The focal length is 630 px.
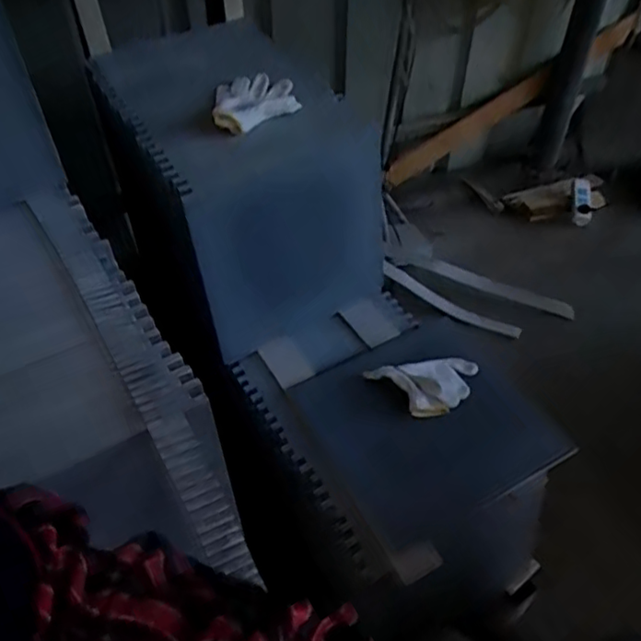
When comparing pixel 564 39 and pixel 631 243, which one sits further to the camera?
pixel 631 243

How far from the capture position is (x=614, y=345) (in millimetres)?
2014

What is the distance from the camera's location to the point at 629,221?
6.589 feet

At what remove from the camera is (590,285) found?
80.76 inches

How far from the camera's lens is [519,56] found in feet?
5.895

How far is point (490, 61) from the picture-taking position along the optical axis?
176.7cm

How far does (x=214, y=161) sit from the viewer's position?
870 mm

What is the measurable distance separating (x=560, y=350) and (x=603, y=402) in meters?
0.214

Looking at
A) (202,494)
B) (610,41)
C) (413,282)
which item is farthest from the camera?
(610,41)

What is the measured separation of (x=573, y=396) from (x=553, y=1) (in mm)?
1160

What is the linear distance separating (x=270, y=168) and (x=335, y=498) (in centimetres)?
48.6

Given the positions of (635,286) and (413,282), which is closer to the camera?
(413,282)

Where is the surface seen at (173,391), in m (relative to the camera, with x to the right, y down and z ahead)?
(-0.145, 0.071, 0.625)

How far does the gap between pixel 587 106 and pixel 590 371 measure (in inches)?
34.45

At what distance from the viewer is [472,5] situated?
1607 millimetres

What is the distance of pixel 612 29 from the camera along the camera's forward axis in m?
1.878

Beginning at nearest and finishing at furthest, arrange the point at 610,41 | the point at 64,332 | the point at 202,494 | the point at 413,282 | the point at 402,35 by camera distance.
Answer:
the point at 202,494 → the point at 64,332 → the point at 402,35 → the point at 413,282 → the point at 610,41

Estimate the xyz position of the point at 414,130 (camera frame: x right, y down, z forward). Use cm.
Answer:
(26.7, -53.9, 179.0)

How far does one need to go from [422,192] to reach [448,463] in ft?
3.439

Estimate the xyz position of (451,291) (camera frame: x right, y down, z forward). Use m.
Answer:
(0.365, -0.081, 1.756)

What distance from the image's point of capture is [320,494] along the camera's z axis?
88.0cm

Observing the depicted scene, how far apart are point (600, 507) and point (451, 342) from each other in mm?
662

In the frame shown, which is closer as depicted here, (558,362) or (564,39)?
(564,39)
